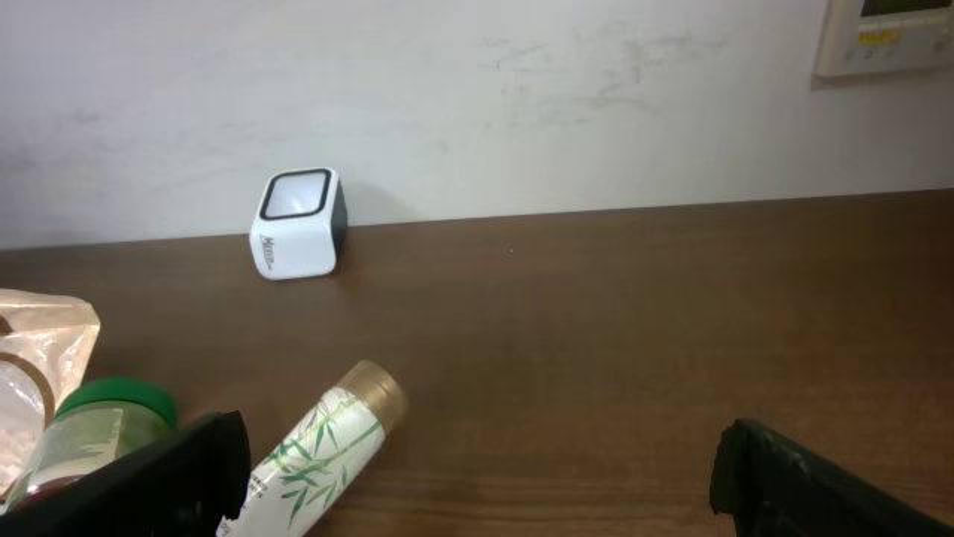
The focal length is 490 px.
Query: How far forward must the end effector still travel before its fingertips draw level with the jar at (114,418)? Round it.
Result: around 14 centimetres
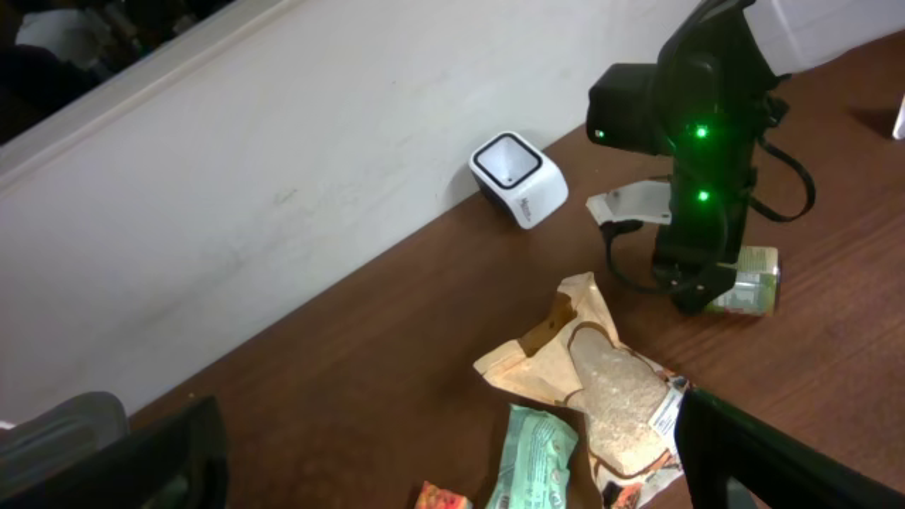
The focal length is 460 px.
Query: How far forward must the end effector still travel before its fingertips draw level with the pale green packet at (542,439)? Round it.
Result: around 23 centimetres
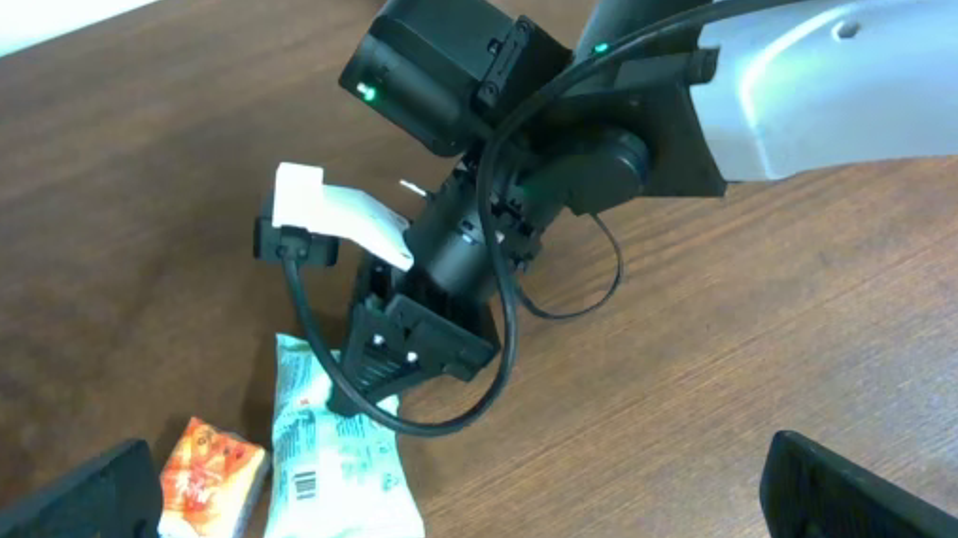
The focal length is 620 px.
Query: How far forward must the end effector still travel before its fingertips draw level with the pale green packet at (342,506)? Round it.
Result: around 16 centimetres
